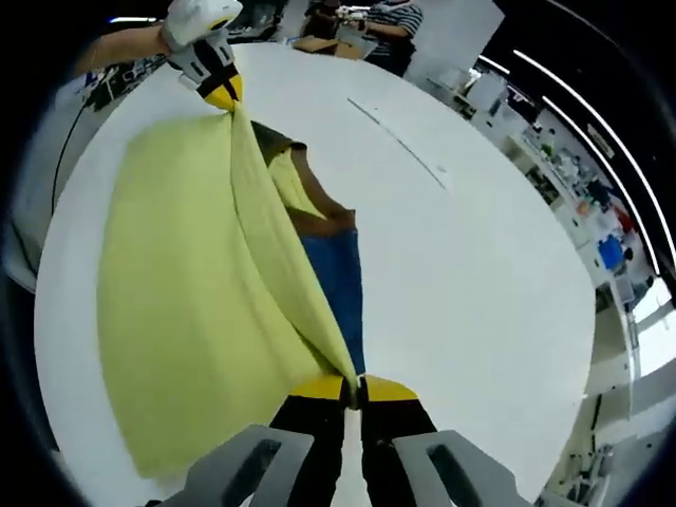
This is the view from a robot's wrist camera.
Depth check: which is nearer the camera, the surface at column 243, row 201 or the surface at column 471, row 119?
That would be the surface at column 243, row 201.

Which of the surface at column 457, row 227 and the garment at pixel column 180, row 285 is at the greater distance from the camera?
I'd go with the surface at column 457, row 227.

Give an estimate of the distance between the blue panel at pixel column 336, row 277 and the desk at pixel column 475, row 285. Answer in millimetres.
I'd say 130 mm.

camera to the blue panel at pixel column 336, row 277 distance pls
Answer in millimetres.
Roughly 148 mm.

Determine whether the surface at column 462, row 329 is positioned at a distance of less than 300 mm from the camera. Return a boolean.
True

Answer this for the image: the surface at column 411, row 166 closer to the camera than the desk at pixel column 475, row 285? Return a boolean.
False

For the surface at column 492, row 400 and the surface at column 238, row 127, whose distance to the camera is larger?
The surface at column 238, row 127, I'd say.

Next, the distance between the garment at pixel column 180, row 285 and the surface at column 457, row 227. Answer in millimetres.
It's about 257 mm.

